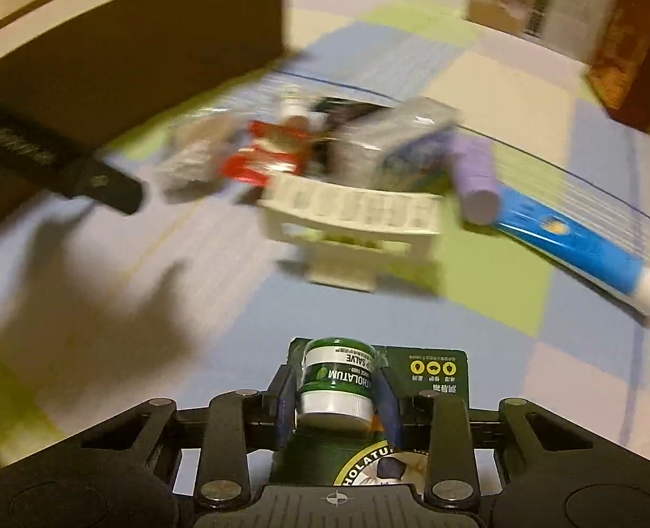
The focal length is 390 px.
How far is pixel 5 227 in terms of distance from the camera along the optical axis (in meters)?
0.237

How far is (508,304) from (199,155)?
21.0 cm

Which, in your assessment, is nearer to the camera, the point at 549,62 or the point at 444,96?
the point at 444,96

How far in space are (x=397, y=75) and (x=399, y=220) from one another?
0.244 m

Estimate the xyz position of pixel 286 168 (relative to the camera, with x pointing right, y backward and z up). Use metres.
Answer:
(-0.024, -0.233, 0.059)

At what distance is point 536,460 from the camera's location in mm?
59

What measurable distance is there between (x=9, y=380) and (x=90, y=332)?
0.219 feet

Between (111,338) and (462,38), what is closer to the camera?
(111,338)

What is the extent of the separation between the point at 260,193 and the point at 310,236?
6.9 cm

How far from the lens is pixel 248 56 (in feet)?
1.125

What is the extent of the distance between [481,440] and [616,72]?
45.8cm

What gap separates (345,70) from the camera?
0.356 m

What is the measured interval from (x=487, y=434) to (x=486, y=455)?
75 millimetres

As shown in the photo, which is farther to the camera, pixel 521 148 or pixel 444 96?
pixel 444 96

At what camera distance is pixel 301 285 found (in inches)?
8.35

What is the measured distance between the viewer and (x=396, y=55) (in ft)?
1.253

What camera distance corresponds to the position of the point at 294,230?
204mm

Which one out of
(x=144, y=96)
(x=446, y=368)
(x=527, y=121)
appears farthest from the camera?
(x=527, y=121)

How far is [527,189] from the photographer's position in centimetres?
26.5

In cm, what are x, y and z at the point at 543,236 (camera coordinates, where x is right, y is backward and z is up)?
(14.0, -22.3, 1.9)

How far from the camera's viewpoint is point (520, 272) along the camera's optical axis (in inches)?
8.71

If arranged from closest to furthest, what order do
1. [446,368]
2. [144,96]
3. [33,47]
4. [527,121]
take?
[446,368], [33,47], [144,96], [527,121]

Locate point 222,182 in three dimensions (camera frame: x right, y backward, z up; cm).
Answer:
(-7.1, -25.9, 5.6)
